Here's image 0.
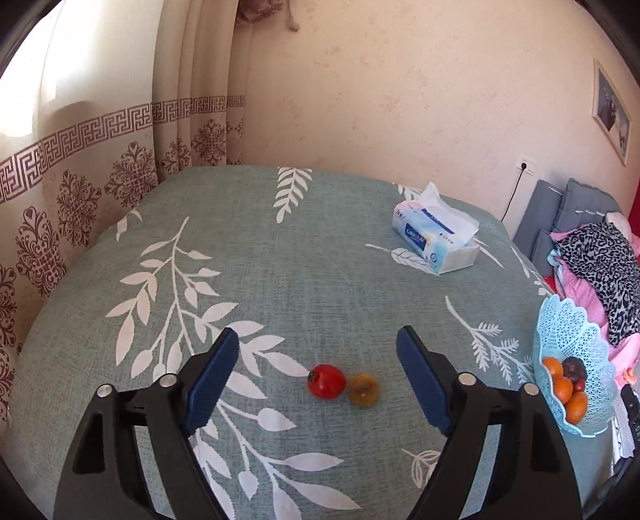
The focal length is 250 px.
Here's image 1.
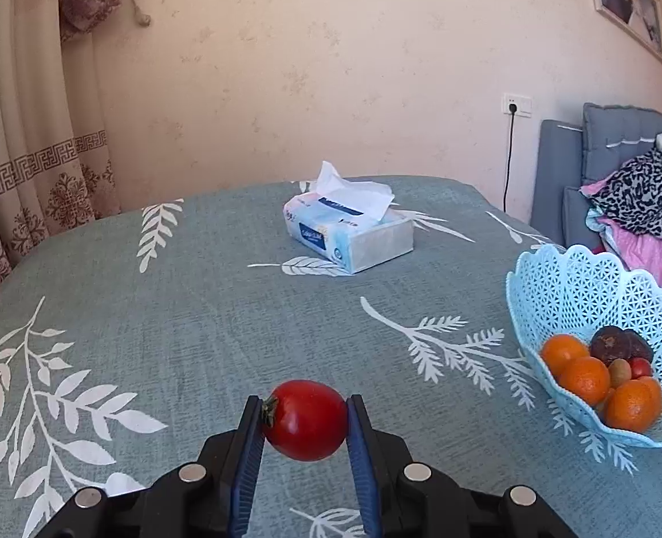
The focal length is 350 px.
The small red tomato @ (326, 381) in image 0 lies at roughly 17 cm from the camera.
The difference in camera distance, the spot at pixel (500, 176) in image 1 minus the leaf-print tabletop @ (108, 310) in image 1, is 107 cm.
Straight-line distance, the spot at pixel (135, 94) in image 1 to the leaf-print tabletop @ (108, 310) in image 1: 90 cm.
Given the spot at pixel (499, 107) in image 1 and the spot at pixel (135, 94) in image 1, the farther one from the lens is the spot at pixel (499, 107) in image 1.
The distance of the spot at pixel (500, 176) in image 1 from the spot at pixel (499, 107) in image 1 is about 30 cm.
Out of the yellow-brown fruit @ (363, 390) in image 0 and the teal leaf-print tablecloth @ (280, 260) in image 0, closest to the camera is the yellow-brown fruit.
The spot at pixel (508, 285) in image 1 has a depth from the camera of 24 cm.
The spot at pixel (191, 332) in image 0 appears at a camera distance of 20 cm.
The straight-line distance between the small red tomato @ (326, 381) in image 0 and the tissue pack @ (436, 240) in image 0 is 24 cm.
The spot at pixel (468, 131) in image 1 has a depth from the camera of 124 cm.
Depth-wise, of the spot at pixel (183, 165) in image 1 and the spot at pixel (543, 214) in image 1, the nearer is the spot at pixel (183, 165) in image 1.
